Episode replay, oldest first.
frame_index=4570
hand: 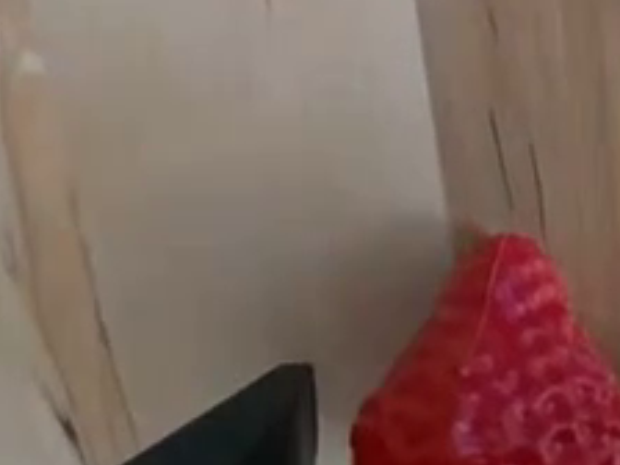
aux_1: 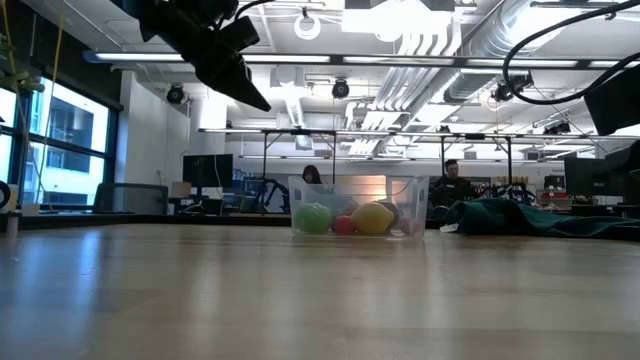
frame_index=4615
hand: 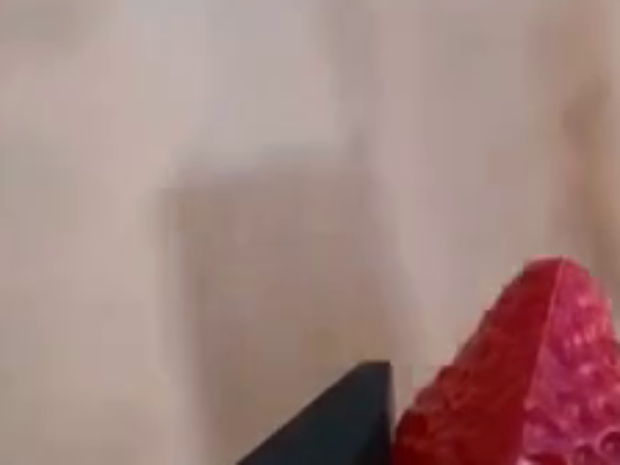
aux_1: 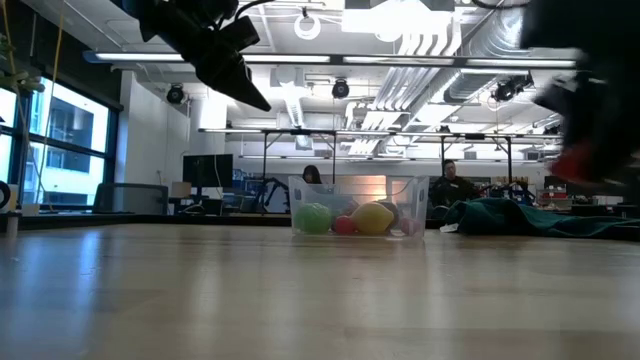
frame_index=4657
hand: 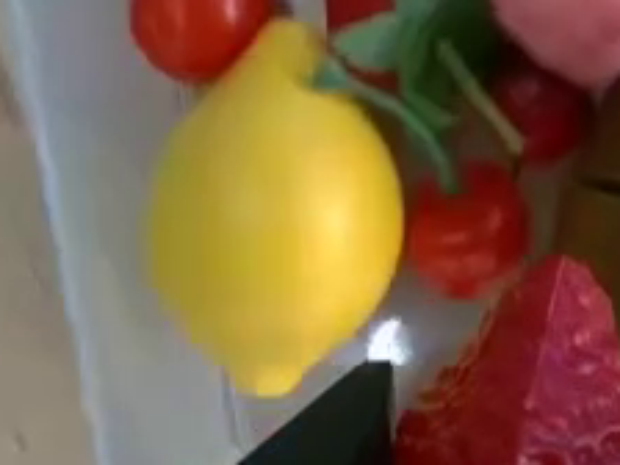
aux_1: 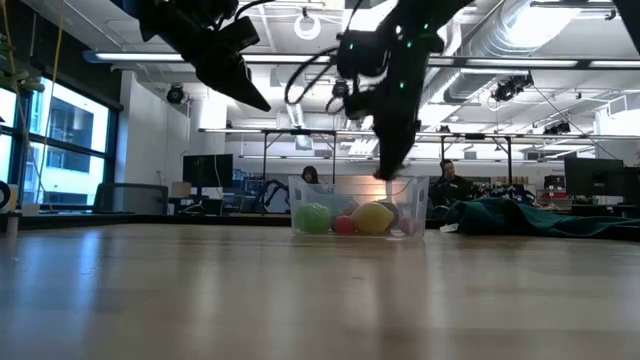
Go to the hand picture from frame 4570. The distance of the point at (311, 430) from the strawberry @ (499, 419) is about 0.022 metres.
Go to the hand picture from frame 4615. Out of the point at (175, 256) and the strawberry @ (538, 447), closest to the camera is the strawberry @ (538, 447).
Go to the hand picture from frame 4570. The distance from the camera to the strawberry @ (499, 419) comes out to 0.087 metres.
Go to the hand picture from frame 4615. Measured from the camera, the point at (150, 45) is 0.185 metres away.
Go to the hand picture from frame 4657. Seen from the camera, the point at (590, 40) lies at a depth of 0.137 metres.
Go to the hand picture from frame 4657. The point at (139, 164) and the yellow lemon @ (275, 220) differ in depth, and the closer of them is the yellow lemon @ (275, 220).
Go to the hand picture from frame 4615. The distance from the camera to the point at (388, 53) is 0.182 metres.
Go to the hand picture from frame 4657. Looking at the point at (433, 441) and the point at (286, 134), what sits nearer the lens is the point at (433, 441).
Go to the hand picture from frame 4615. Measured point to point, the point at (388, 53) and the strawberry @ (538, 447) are 0.114 metres apart.
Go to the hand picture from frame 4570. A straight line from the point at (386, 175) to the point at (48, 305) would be 0.048 metres long.
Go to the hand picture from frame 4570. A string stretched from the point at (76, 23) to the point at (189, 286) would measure 0.034 metres.
